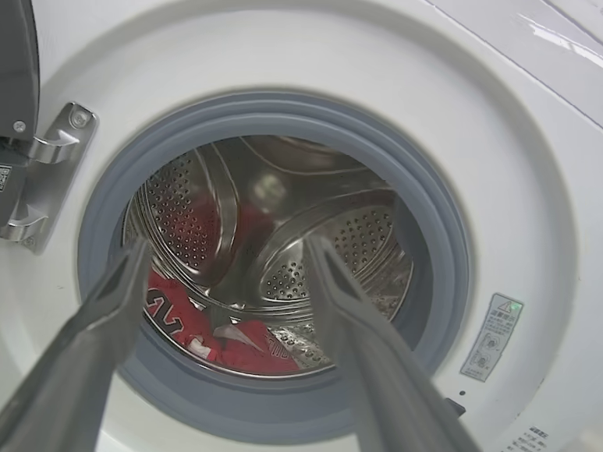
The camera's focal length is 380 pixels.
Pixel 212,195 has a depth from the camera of 707 mm.
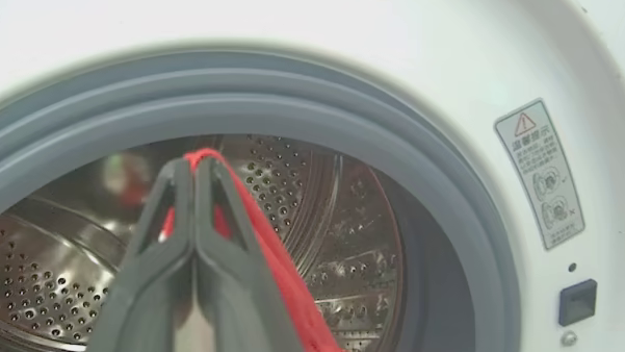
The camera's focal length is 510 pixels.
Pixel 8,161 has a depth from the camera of 168 mm.
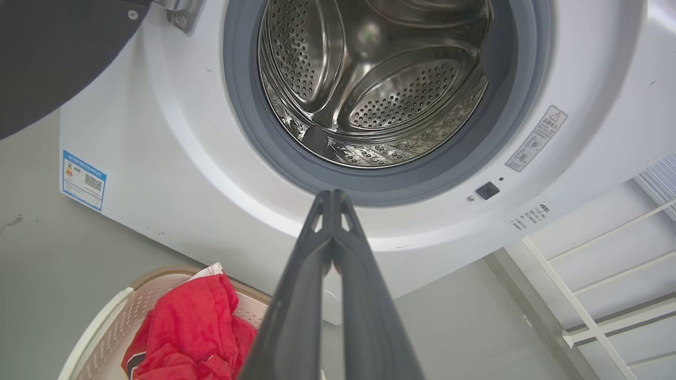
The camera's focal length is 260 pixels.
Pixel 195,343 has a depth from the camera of 346 mm.
